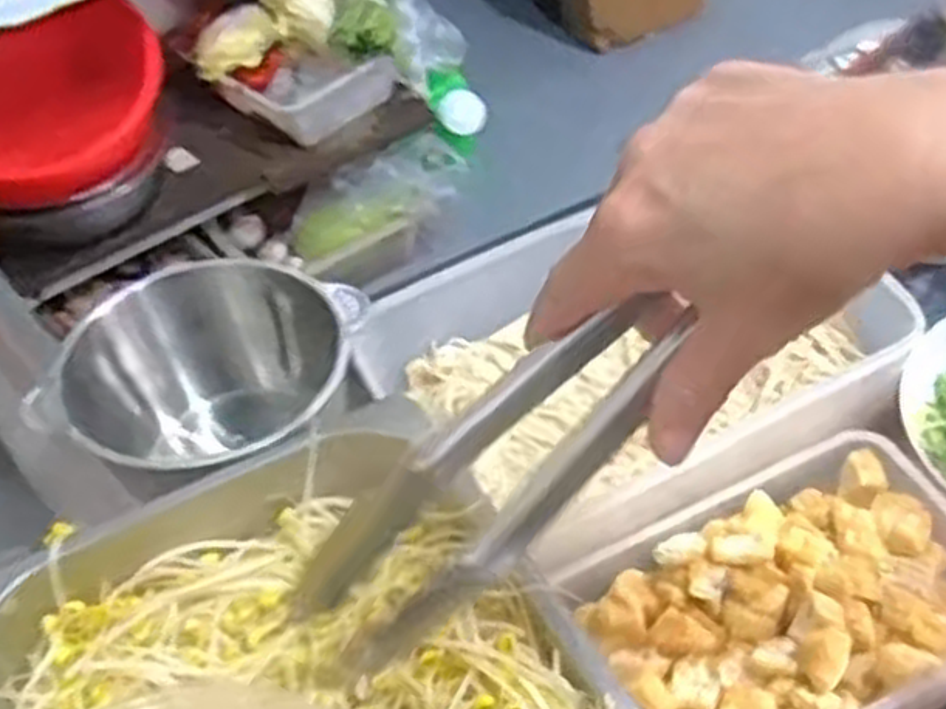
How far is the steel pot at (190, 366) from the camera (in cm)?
66.9
